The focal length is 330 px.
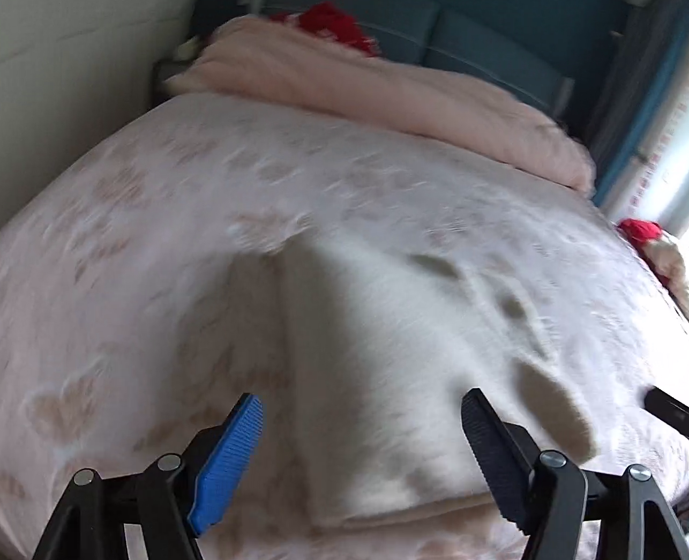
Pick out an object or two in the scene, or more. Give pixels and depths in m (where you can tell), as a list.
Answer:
- cream knitted garment [392, 364]
- rolled pink duvet [388, 97]: 0.910 m
- pink bed [120, 257]: 0.306 m
- red cloth [329, 22]

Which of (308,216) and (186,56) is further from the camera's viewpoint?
(186,56)

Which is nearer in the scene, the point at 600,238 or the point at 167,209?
the point at 167,209

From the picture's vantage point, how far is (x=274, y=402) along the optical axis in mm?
242

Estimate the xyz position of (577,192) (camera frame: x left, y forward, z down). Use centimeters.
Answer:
(-115.9, 131.7, -47.4)

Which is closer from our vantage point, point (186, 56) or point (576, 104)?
point (186, 56)

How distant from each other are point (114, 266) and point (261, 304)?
17.5 centimetres

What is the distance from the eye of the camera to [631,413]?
0.323 m

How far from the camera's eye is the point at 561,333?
41.5cm

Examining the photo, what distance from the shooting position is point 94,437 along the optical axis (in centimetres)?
17.2

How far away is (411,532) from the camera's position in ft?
0.613

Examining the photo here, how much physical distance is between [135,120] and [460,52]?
169.4cm

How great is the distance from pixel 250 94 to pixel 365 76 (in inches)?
13.99

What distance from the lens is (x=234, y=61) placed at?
825mm

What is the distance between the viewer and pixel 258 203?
44.1 cm

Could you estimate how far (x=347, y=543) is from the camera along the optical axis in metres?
0.174

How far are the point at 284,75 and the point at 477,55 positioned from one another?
1.307 m

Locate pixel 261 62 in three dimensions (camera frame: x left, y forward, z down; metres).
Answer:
(0.262, 0.838, -0.679)
